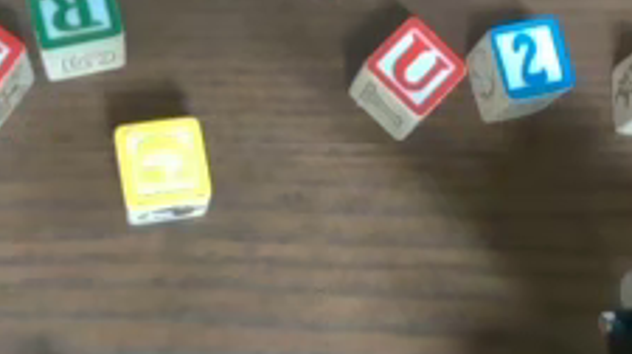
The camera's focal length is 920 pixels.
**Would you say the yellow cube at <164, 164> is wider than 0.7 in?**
Yep

